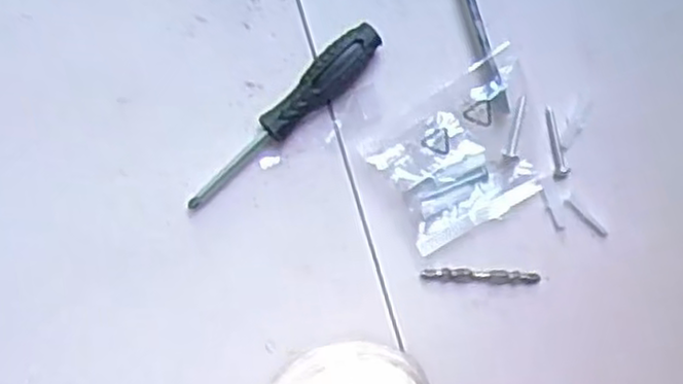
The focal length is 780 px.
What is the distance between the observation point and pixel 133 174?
1.338 ft

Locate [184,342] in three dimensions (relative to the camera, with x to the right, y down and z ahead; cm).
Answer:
(-8.4, 8.0, 41.7)

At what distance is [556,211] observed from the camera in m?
0.412

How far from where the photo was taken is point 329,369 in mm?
386

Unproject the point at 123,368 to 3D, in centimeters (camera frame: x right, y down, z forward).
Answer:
(-11.6, 9.4, 41.8)

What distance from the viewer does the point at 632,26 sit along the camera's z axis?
0.408 metres

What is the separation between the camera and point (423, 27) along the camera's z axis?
403mm

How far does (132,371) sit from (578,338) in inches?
9.50

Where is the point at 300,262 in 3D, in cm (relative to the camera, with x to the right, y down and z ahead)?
(-2.2, 3.7, 41.5)

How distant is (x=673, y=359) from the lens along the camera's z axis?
426 mm

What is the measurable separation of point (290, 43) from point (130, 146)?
99 mm

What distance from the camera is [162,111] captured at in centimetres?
40.7

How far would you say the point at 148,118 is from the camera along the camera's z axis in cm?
40.8

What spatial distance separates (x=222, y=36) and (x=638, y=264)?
251mm

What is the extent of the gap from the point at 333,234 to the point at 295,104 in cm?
7.2

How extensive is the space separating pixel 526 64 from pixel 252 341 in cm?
20.4

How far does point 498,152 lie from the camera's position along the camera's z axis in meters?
0.404

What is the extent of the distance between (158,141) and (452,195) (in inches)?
6.09
